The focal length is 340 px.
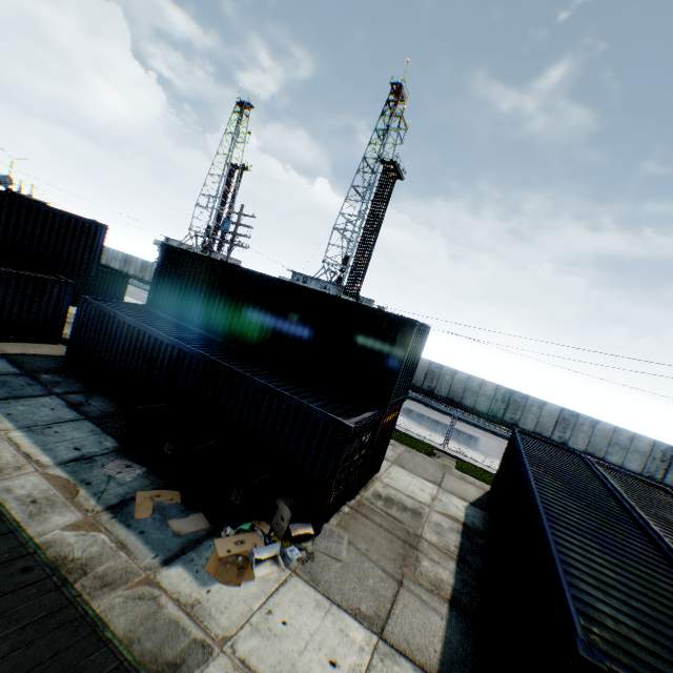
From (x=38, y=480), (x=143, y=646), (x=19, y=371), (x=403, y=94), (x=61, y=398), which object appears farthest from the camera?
(x=403, y=94)

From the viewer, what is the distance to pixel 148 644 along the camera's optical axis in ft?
16.6

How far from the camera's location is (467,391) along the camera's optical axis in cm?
3048

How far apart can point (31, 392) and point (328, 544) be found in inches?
416

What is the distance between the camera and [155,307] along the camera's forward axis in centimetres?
1545

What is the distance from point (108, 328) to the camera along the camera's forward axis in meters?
12.5

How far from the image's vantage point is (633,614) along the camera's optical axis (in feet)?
15.2

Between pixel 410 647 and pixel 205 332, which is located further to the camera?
pixel 205 332

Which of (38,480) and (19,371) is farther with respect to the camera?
(19,371)

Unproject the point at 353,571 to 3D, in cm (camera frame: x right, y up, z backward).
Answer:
(40, -542, -776)

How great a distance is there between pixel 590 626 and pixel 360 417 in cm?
567

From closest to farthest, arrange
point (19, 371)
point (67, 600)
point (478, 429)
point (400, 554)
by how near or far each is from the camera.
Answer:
point (67, 600)
point (400, 554)
point (19, 371)
point (478, 429)

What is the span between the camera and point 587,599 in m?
4.64

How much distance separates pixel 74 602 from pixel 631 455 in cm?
3428

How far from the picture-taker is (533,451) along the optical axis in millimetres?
11938

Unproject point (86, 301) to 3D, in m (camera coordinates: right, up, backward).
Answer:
(-9.75, 1.38, -13.14)

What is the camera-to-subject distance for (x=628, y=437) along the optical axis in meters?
25.6

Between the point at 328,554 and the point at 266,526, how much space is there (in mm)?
1647

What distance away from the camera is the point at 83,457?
8648 mm

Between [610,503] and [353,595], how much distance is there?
7316 millimetres

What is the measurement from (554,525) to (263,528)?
6352 millimetres

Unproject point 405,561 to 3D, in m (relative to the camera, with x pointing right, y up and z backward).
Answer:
(1.77, -5.78, -8.66)

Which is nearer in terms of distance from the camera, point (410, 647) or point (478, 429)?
point (410, 647)
